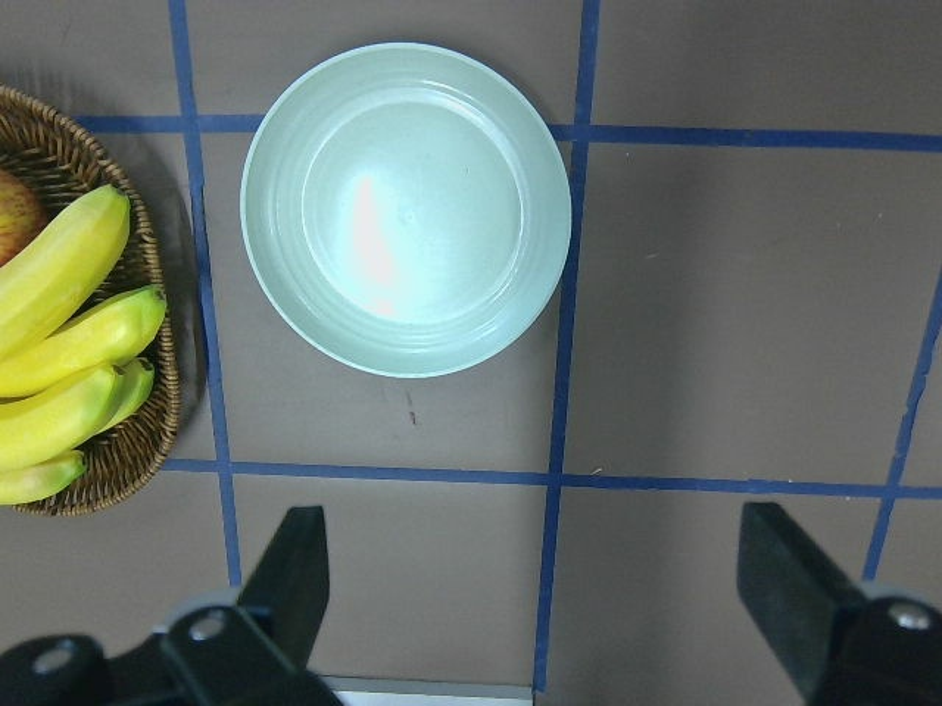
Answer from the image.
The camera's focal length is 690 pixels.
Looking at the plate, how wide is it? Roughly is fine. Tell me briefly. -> Close to 195 mm.
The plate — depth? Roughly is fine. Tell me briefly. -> It's about 423 mm away.
